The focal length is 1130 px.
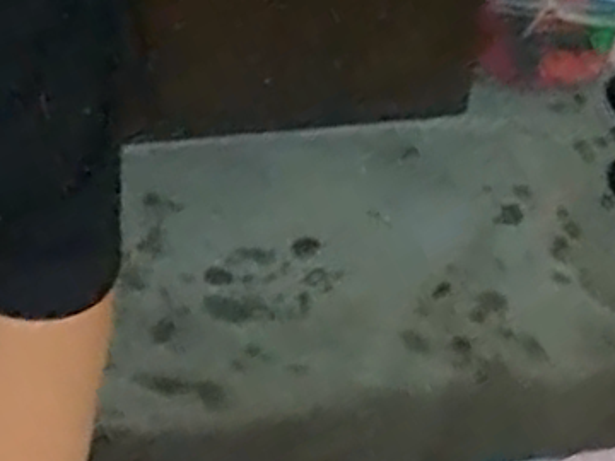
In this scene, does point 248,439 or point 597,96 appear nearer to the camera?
point 248,439

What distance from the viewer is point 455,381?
4.090 ft

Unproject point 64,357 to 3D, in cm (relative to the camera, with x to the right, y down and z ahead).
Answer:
(-8.6, 4.5, 40.4)

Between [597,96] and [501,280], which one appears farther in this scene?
[597,96]

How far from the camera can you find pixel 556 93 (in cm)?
145.1

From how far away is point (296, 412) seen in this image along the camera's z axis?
4.037ft

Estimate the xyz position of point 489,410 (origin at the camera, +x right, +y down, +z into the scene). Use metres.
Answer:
(0.199, 0.197, 1.224)

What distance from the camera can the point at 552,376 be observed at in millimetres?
1256

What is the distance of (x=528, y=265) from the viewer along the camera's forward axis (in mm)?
1333

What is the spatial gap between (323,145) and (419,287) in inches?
8.62

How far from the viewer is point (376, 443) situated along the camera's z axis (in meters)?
1.211

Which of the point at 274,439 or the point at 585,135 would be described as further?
the point at 585,135

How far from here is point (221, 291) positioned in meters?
1.292

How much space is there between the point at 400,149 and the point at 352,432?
1.255 ft

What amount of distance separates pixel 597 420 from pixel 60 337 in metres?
0.945

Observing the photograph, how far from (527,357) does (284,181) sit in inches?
14.00

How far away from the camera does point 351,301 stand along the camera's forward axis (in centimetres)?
129.9

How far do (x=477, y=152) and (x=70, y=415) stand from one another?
106.0 cm

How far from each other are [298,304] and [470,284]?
8.01 inches

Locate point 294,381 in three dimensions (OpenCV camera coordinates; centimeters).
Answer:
(-1.4, 16.7, 125.1)

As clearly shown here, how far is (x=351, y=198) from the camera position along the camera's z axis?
136.6 cm
